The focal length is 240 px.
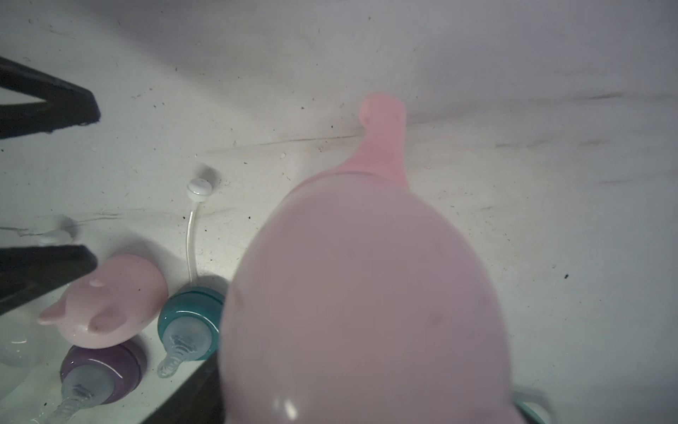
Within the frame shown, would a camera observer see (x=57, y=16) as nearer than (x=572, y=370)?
Yes

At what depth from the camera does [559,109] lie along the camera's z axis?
0.203 metres

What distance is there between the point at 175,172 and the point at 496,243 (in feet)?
0.984

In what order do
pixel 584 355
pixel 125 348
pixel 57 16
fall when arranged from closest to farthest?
pixel 57 16
pixel 125 348
pixel 584 355

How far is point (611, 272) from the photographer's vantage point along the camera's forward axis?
0.773ft

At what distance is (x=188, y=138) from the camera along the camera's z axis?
201mm

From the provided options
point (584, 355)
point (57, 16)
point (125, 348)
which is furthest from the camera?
point (584, 355)

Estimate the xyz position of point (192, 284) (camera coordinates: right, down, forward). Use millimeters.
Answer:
(-137, 69, 228)

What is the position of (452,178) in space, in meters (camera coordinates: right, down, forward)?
(0.106, -0.024, 0.213)

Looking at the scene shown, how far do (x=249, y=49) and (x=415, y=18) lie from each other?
0.133 meters

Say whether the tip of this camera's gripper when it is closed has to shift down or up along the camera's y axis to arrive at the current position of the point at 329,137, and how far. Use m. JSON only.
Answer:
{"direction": "up", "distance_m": 0.106}

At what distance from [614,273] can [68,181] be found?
0.517 m

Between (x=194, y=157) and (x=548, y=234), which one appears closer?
(x=194, y=157)

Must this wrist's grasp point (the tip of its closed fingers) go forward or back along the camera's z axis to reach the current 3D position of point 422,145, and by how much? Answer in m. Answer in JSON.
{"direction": "forward", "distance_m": 0.112}

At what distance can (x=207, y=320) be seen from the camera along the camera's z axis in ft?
0.682

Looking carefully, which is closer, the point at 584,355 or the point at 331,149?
the point at 331,149

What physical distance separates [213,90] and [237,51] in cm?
3.5

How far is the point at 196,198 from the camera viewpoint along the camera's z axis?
0.651ft

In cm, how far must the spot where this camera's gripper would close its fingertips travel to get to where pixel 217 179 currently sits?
17.0

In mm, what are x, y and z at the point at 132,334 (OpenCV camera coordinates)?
(-173, 101, 203)

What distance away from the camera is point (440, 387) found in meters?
0.061

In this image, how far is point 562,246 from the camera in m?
0.229

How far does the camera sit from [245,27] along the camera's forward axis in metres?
0.186

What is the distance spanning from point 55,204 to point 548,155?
0.438m

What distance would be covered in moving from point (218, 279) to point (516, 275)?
0.290 meters

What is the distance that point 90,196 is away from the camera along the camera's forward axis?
209mm

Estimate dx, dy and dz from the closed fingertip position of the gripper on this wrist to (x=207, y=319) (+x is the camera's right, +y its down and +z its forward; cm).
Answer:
(-11.2, 4.1, 11.3)
